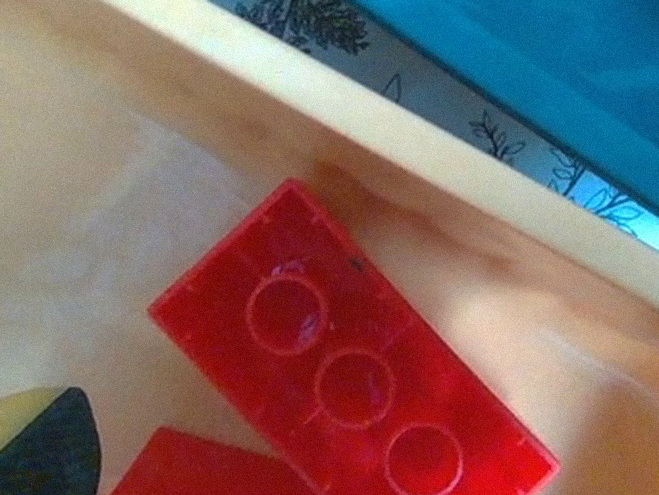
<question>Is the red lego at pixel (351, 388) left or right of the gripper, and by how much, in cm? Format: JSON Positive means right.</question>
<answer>{"right_cm": -0.4}</answer>
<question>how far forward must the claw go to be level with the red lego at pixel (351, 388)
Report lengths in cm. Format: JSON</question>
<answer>{"value_cm": 2.0}</answer>
